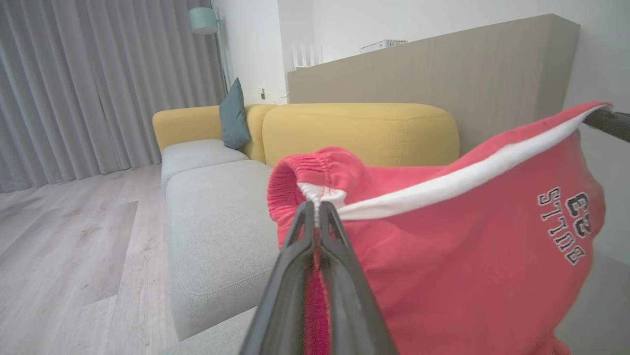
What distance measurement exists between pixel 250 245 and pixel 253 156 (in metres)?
1.25

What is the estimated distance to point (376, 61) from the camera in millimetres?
1055

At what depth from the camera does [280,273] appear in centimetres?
6.8

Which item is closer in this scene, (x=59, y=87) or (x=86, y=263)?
(x=86, y=263)

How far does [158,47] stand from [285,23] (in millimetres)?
2241

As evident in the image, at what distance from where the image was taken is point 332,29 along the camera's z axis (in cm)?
164.9

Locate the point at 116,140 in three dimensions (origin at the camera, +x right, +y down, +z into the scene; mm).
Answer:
(-2512, -596, 2959)

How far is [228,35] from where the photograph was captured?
2.80 m

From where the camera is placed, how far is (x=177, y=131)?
98.03 inches

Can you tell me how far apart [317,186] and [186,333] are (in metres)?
0.60

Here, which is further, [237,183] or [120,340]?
[237,183]

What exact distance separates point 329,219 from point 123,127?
384.2 centimetres

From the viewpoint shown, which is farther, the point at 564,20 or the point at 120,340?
the point at 120,340

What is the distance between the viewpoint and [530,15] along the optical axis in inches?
30.57

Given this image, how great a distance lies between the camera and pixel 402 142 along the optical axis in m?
0.68

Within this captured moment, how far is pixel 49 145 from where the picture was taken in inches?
102.47

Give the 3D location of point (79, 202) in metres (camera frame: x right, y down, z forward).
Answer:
(-2.116, 0.130, 2.066)

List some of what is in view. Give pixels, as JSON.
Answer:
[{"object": "shorts", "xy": [442, 236]}]
